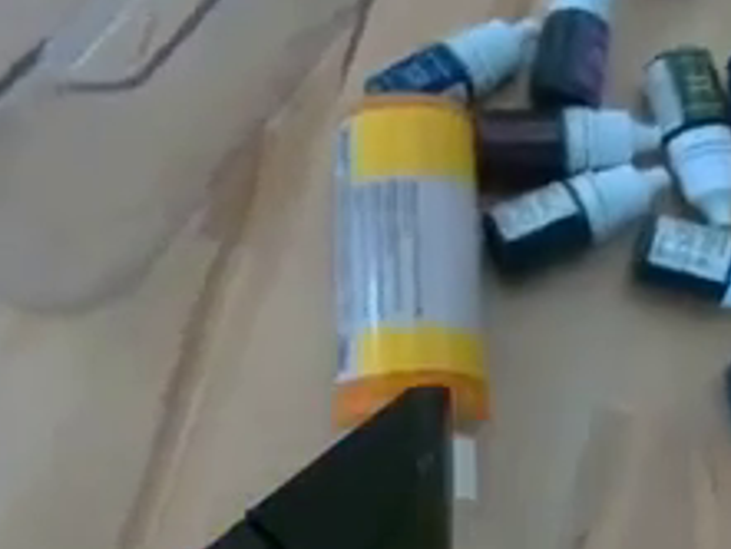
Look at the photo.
does the larger yellow-orange bottle @ (405, 259) sit closer to the lens than the point at (200, 124) does
[A] Yes [B] No
A
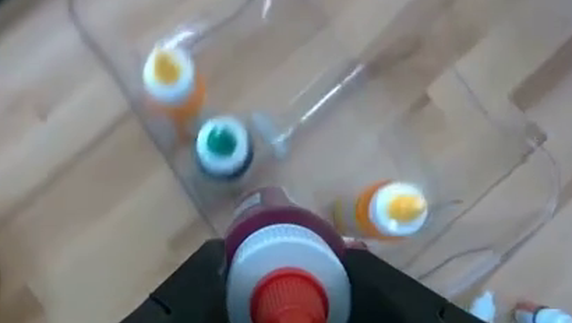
does the red-capped food coloring bottle @ (283, 295) sit closer to the lens than the point at (223, 202) does
[A] No [B] Yes
B
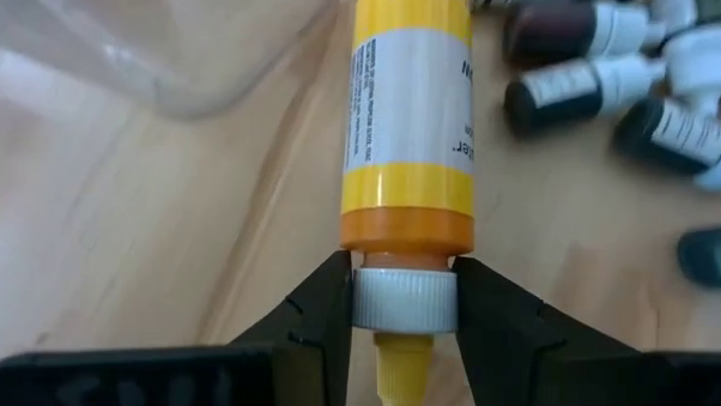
does the point at (103, 152) sit closer to the lens than the large yellow food coloring bottle @ (411, 115) does
[A] No [B] Yes
A
